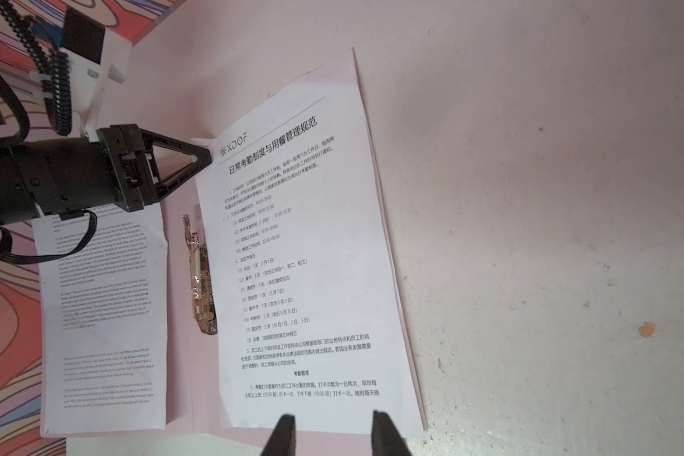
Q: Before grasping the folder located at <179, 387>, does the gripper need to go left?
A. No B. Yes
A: B
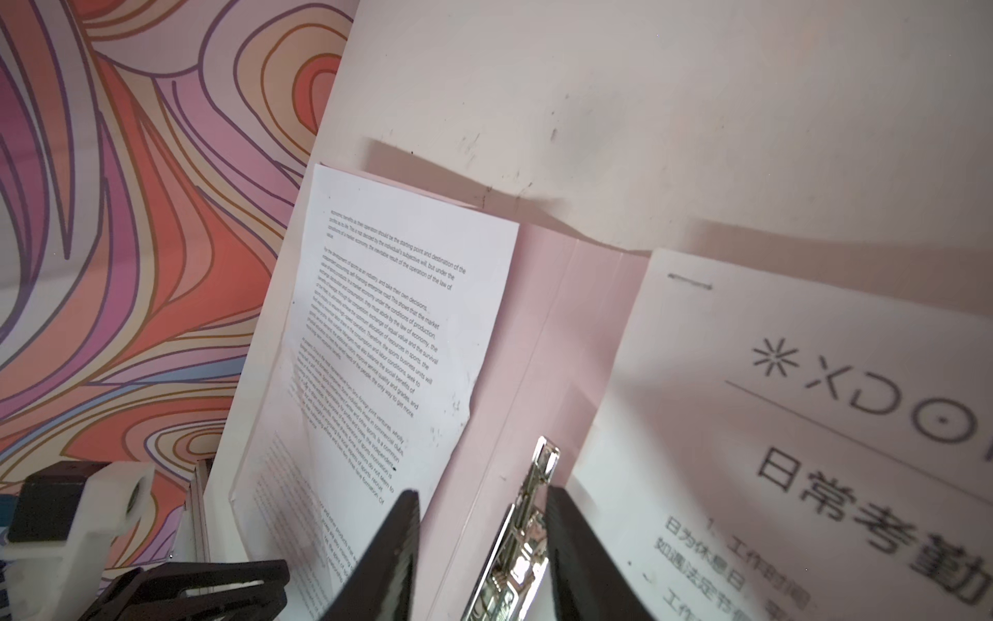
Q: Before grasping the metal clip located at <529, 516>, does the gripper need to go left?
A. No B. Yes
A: A
